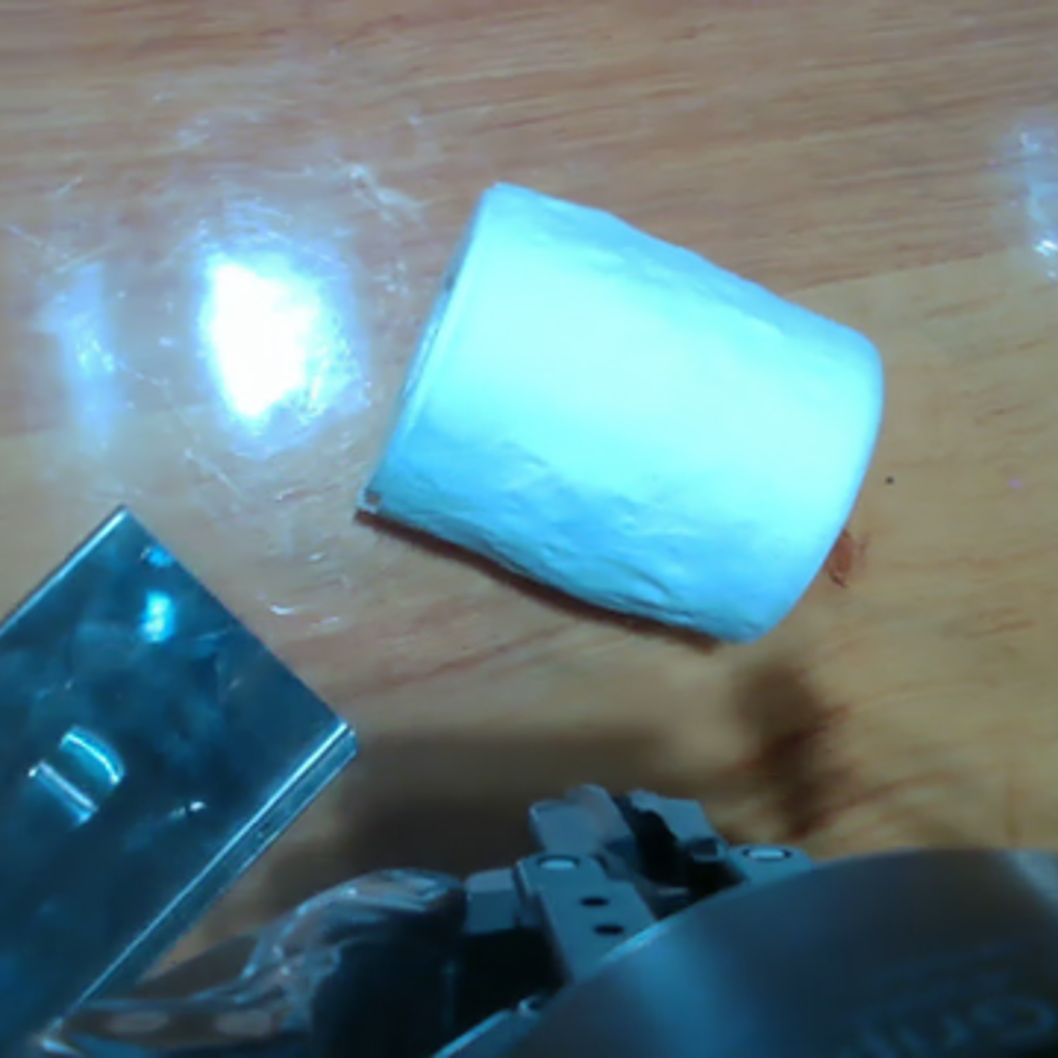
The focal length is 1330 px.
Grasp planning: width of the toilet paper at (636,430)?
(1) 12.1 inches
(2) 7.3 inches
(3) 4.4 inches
3

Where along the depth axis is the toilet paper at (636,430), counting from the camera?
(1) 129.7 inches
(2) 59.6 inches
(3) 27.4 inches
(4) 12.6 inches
4

